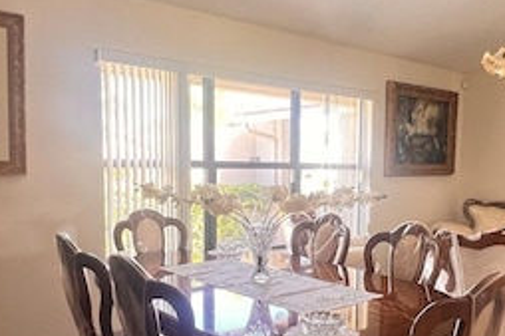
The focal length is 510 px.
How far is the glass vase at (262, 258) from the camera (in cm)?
243.9
